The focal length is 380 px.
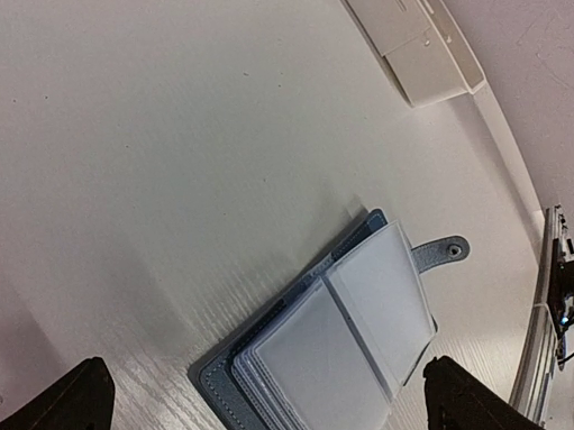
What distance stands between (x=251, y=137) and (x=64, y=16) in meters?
0.117

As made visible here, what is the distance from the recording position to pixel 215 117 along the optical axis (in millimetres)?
189

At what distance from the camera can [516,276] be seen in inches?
17.23

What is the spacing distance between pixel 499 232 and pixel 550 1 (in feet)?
1.482

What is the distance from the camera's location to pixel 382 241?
23.0 centimetres

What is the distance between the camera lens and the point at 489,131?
1.665ft

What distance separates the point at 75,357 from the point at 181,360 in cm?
4.4

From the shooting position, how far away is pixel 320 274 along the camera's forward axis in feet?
0.653

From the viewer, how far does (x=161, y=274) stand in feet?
0.495

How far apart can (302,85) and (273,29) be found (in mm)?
45

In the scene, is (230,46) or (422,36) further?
(422,36)

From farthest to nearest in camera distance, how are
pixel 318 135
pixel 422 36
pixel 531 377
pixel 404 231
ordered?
pixel 531 377 → pixel 422 36 → pixel 404 231 → pixel 318 135

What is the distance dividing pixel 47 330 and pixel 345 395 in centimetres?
14.4

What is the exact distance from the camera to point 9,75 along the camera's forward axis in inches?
4.84

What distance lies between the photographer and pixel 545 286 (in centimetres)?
51.3

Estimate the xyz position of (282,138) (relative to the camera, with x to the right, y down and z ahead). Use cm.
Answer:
(-0.2, -4.4, 21.7)

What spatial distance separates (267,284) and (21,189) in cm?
11.9

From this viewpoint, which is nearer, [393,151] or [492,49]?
[393,151]

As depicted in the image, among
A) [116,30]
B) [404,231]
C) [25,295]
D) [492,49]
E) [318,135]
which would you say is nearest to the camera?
[25,295]

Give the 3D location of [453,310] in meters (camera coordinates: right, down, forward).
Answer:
(0.141, 0.082, 0.299)

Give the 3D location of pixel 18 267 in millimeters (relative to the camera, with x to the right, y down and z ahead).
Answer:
(-96, 21, 114)

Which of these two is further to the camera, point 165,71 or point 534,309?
point 534,309

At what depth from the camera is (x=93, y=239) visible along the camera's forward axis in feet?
0.445
